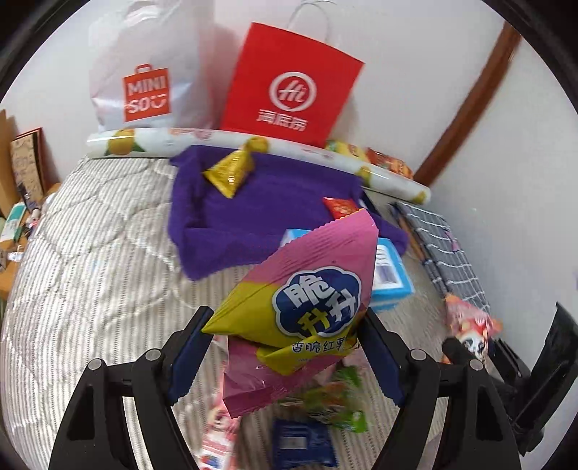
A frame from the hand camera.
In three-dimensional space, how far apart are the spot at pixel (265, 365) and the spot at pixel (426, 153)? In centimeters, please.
83.3cm or so.
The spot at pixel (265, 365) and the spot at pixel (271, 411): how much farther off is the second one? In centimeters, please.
The spot at pixel (271, 411) is 7.0cm farther back.
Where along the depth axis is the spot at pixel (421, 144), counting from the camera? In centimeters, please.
That's 58.5cm.
